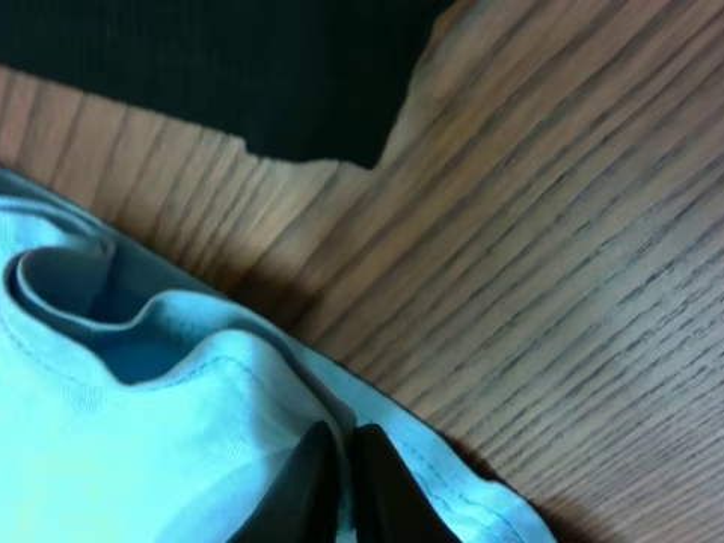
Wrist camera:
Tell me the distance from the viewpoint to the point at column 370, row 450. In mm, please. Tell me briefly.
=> Depth: 78 millimeters.
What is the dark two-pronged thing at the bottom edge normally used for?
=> gripping and picking things up
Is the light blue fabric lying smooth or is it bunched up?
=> bunched up and wrinkled
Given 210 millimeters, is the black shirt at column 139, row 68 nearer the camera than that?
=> Yes.
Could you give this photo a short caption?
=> A gripper reaches for light blue fabric on a wood-grain surface, with a piece of black cloth nearby.
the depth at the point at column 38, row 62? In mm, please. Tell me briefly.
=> Estimated at 115 millimeters.
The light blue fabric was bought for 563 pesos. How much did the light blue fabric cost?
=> 563 pesos
